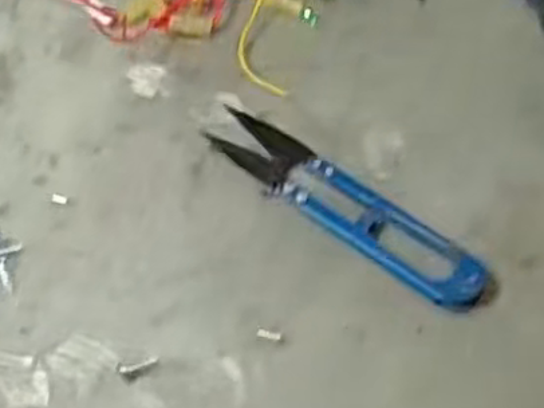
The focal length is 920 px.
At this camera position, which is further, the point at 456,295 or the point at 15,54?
the point at 15,54

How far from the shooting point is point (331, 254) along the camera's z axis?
1.067 feet

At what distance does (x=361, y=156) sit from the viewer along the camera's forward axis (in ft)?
1.17

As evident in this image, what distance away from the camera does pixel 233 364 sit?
0.30m

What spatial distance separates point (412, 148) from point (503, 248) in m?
0.05

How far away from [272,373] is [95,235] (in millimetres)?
81

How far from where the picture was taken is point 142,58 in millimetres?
374

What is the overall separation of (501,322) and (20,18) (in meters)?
0.23

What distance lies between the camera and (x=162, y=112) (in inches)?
14.13

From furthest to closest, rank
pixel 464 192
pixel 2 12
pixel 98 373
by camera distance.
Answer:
pixel 2 12, pixel 464 192, pixel 98 373

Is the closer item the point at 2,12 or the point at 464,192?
the point at 464,192

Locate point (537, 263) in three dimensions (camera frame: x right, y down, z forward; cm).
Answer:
(9.3, 2.1, 33.3)

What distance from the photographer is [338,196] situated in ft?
1.10

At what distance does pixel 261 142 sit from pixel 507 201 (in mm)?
92

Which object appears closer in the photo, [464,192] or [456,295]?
[456,295]

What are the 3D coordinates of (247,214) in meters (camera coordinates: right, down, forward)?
(-0.009, 0.004, 0.334)

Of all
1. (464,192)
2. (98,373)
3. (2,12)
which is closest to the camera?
(98,373)

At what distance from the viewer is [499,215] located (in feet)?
1.12

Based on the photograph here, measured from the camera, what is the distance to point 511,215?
341 mm

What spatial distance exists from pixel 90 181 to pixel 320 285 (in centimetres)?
9.4

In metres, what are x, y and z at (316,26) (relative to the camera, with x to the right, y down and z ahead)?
(0.018, -0.074, 0.387)

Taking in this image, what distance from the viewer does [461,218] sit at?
0.34 m
